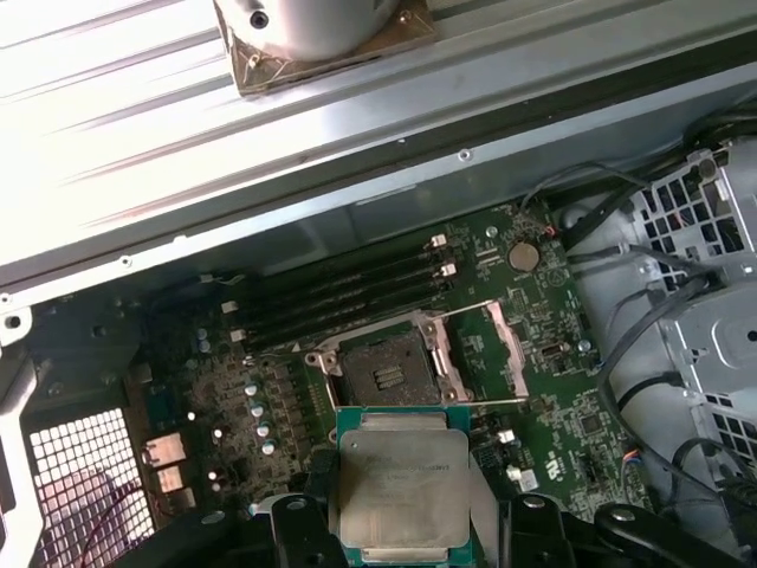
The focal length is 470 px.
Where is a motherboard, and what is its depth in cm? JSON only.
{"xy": [453, 312], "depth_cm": 32.4}
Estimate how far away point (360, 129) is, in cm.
36.0
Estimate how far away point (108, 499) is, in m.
0.252
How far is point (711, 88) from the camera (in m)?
0.182
